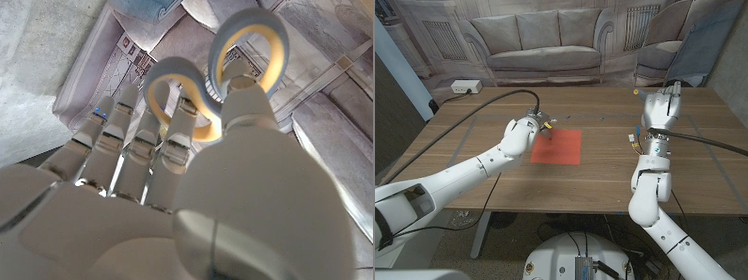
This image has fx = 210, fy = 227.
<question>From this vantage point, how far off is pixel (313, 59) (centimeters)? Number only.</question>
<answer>54.8</answer>
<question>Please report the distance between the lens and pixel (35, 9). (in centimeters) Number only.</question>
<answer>54.9</answer>
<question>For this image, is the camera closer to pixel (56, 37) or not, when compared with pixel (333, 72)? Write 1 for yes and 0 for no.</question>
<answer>0</answer>
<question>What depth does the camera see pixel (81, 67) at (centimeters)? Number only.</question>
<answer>76.1</answer>
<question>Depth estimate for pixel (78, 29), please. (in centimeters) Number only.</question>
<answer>73.8</answer>
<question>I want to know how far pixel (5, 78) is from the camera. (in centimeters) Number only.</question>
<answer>64.1</answer>
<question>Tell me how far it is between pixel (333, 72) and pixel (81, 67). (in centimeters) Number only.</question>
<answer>77.1</answer>
